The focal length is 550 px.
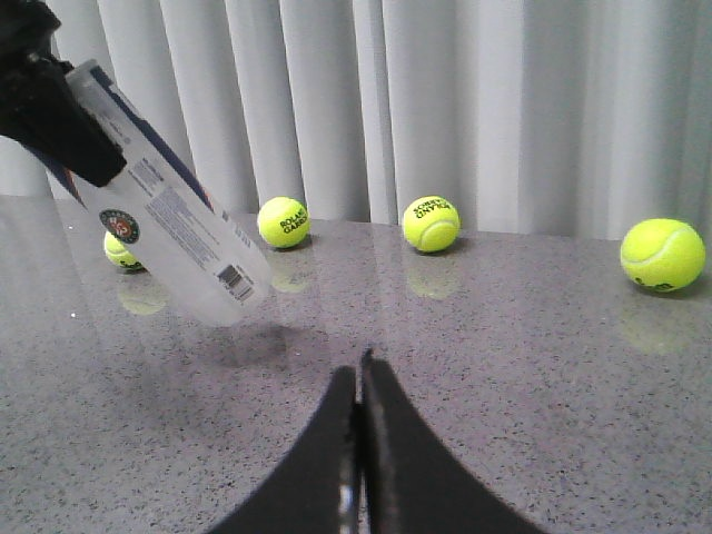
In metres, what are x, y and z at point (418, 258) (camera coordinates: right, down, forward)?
(0.078, 0.005, 0.647)

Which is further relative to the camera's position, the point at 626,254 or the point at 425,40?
the point at 425,40

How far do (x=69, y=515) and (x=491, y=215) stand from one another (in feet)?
1.842

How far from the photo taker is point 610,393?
37.8 cm

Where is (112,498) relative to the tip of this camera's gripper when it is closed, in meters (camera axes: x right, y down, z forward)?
(-0.148, 0.116, 0.218)

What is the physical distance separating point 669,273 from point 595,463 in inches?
9.24

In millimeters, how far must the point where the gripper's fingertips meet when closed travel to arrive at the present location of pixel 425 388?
300

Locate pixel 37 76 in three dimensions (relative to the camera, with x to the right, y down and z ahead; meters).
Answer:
(-0.180, -0.102, 0.316)

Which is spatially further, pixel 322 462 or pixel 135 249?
pixel 135 249

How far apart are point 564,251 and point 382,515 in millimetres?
597

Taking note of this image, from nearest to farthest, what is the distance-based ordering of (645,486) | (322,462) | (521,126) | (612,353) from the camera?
(322,462)
(645,486)
(612,353)
(521,126)

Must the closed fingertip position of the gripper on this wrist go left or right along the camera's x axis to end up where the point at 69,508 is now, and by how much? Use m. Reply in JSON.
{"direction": "left", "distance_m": 0.172}

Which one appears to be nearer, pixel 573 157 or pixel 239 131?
pixel 573 157

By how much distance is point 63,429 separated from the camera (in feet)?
1.329

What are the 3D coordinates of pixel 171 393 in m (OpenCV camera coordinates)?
(-0.143, 0.110, 0.436)

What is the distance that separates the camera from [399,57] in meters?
0.681

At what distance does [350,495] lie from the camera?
69mm

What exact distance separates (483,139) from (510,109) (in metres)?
0.051

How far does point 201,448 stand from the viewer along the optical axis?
1.208 feet

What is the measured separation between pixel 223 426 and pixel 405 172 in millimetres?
458

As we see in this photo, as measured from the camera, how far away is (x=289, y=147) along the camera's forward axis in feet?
2.795

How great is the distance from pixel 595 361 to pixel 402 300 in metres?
0.190

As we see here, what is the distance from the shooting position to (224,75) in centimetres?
84.7

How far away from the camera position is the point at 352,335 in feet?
1.608

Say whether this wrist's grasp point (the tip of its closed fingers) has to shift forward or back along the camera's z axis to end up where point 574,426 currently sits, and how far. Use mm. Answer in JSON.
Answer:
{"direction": "forward", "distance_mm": 234}

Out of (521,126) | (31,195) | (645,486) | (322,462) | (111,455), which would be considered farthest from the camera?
(31,195)

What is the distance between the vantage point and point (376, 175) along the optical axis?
77.2 cm
